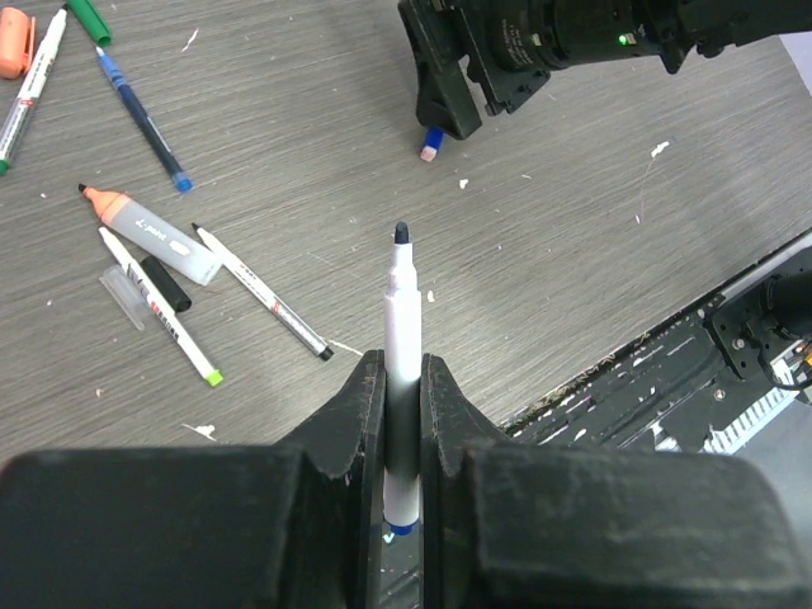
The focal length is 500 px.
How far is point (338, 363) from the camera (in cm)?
36.2
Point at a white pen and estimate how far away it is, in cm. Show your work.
Position in the image: (159, 305)
Endpoints: (100, 227), (217, 383)
Size in pixels = √((217 − 100)² + (383 − 227)²) = 195 px
Real size ≈ 12.9 cm
Distance from the camera = focal length × real size ÷ size in pixels = 500 × 12.9 ÷ 195 = 33.1 cm
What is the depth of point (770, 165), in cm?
56.1
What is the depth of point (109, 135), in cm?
34.3
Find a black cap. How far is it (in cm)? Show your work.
Position in the image: (159, 275)
Endpoints: (145, 258), (187, 310)
Size in pixels = √((187 − 145)² + (310 − 258)²) = 67 px
Real size ≈ 4.4 cm
Distance from the camera = focal length × real size ÷ size in pixels = 500 × 4.4 ÷ 67 = 32.8 cm
